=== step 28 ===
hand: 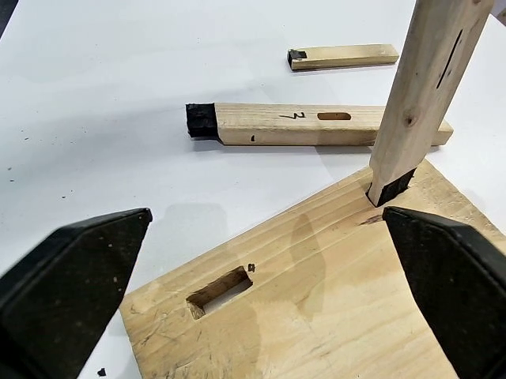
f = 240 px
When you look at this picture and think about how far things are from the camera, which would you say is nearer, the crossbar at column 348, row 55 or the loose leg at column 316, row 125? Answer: The loose leg.
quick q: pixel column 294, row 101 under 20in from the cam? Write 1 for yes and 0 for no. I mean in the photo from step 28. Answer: 1
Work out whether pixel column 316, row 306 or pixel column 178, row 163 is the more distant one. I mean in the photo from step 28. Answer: Pixel column 178, row 163.
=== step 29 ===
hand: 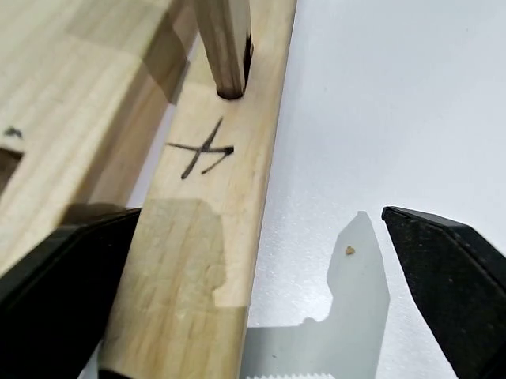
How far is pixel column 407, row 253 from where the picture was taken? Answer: 3.5in.
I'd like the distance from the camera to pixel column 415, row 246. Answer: 3.3in.
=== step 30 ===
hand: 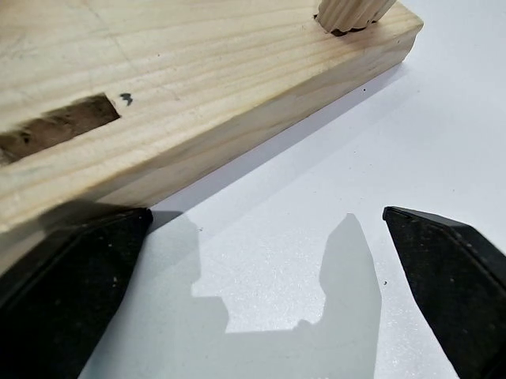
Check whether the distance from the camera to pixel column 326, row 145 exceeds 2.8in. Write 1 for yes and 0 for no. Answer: 1
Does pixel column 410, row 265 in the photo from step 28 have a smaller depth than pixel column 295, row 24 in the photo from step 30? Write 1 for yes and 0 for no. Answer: 1
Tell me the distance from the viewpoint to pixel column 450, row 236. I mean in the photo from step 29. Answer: 2.7in.
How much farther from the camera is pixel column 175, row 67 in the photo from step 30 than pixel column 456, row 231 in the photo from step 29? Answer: 1.2in.
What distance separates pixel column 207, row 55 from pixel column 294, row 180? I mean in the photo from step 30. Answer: 2.8in.
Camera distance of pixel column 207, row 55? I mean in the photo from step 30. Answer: 4.1in.
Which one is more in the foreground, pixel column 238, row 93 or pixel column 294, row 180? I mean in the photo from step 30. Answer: Pixel column 238, row 93.
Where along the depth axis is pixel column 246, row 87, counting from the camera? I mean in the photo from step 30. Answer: 4.1in.
